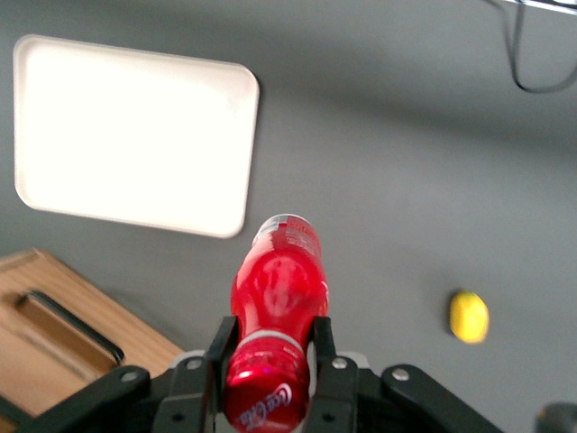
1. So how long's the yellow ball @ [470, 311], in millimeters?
83mm
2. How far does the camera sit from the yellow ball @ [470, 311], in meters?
0.546m
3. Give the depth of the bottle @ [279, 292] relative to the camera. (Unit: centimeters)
15.3cm
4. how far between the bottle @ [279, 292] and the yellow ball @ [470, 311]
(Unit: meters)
0.500m
